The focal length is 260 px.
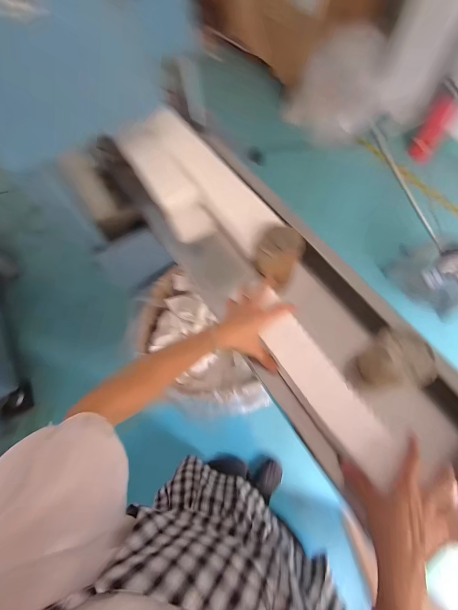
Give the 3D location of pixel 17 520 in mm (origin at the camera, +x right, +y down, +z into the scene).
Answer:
(-167, 171, 203)

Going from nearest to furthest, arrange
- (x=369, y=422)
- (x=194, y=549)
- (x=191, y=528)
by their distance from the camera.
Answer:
(x=194, y=549) → (x=191, y=528) → (x=369, y=422)

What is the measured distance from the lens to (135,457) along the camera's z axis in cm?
109.6

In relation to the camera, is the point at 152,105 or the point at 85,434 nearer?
the point at 85,434

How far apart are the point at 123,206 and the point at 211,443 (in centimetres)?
107.5

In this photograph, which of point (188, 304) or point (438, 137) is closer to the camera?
point (188, 304)

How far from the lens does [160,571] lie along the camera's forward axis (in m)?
0.215

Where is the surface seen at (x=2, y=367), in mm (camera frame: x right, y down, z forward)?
(-1191, 334, 1371)

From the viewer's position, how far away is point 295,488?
1151 millimetres

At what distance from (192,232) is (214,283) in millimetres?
605

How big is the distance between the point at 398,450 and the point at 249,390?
0.556 m

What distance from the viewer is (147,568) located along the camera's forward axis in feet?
0.702

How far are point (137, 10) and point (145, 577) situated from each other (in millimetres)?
1298

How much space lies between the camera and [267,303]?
49.1 cm

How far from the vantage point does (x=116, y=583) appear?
0.194 metres

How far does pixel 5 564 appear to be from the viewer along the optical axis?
18.1cm

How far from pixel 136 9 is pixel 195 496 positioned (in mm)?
1308

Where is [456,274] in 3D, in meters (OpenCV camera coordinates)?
(1.368, -0.180, 1.548)

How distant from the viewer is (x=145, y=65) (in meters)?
0.937

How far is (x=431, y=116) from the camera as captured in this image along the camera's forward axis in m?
2.045

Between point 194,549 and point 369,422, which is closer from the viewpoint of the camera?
point 194,549

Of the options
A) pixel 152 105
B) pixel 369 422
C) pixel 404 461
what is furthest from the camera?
pixel 152 105

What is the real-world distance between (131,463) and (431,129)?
302.1 centimetres
